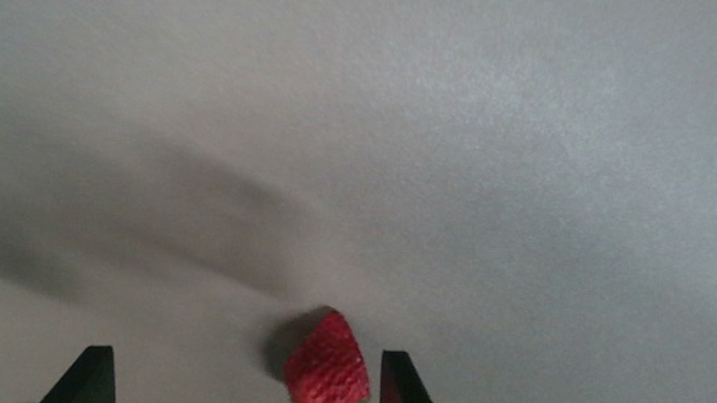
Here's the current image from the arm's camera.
- What lateral offset separates the small red green-topped strawberry at <327, 371> from the gripper's fingertips? Not visible? Then just say 'not visible'.
- Right: 0.03 metres
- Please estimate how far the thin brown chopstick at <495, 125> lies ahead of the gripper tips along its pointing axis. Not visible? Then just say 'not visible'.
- not visible
